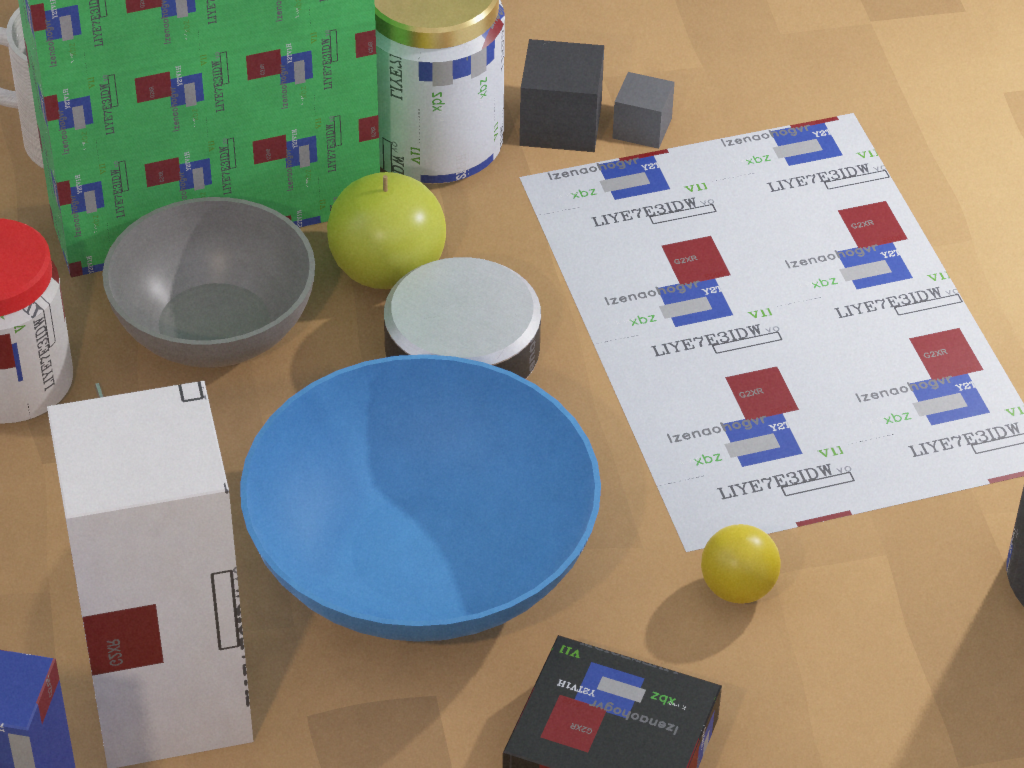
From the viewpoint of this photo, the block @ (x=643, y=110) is 5.2 feet away.
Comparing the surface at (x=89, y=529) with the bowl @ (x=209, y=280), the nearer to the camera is the surface at (x=89, y=529).
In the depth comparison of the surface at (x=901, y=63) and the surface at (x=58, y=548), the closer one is the surface at (x=58, y=548).
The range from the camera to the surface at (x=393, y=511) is 4.5 feet.
